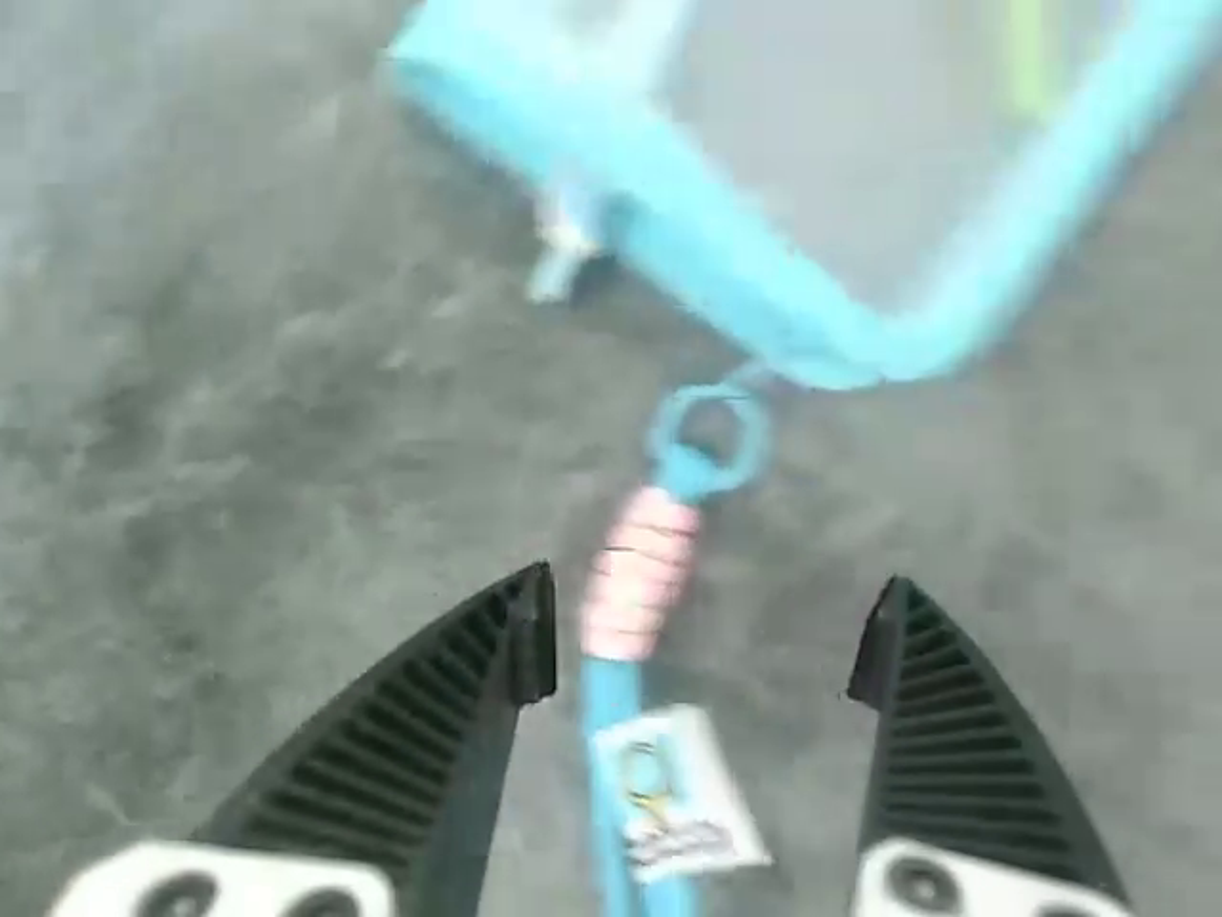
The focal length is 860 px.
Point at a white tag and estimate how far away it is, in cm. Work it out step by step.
Position in the image: (684, 822)
Edge pixels: (647, 716), (704, 872)
Size in pixels = √((704 − 647)² + (872 − 716)²) = 166 px
Actual size ≈ 3.1 cm
Depth = focal length × actual size / size in pixels = 860 × 3.1 / 166 = 16.1 cm
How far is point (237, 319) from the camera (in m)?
0.175
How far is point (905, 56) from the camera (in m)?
0.175
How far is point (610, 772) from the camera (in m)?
0.173
